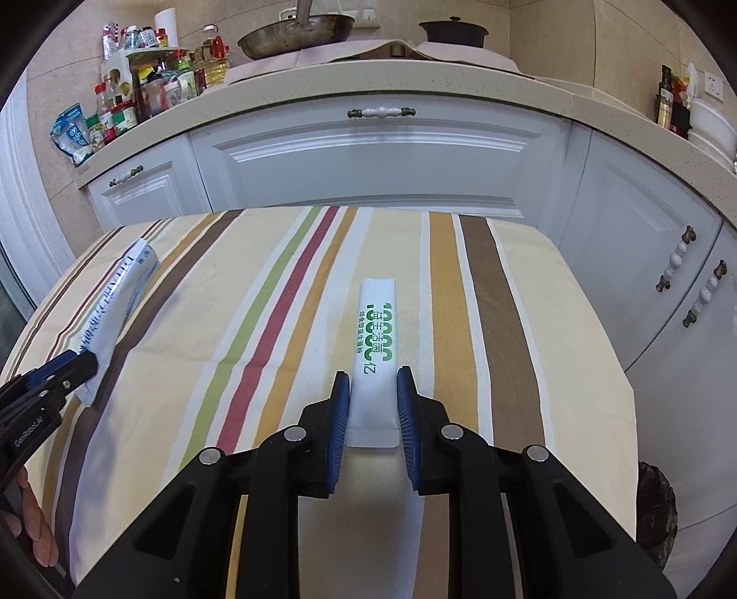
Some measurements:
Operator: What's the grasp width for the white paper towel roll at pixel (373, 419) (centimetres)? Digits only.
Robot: 1.9
